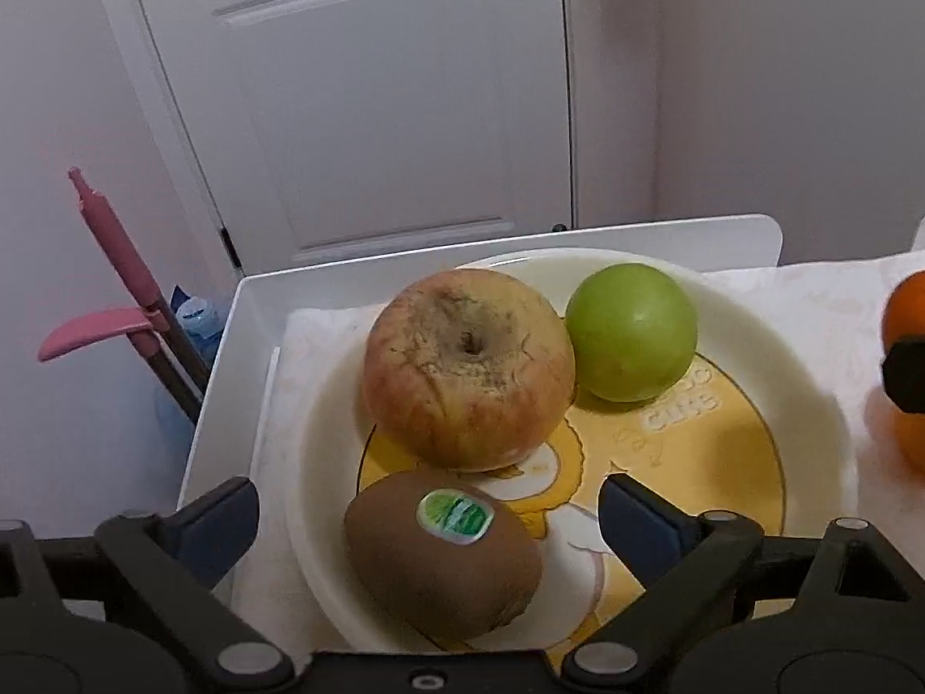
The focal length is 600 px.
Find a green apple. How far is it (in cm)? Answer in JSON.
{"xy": [631, 332], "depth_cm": 20.5}
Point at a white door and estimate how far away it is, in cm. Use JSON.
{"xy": [356, 31], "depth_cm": 95.9}
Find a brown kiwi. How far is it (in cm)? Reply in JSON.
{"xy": [441, 562], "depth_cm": 15.3}
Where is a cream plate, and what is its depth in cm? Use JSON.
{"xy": [817, 427], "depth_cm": 18.4}
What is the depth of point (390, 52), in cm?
99.0
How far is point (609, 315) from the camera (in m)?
0.207
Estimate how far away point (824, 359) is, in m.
0.235
